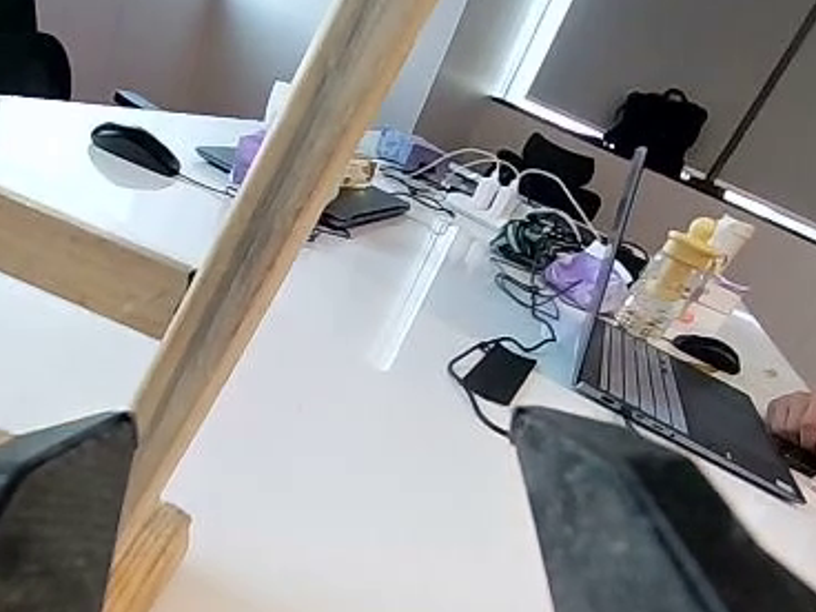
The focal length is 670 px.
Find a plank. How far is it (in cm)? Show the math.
Location: (69, 260)
Edges: (11, 276), (40, 206)
Size in the image = sqrt((40 - 11)^2 + (276 - 206)^2) = 76 px
Real size: about 2.1 cm
Depth = focal length * real size / size in the image = 670 * 2.1 / 76 = 18.5 cm
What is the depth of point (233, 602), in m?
0.27
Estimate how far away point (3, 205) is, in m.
0.18
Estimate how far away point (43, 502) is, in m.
0.07
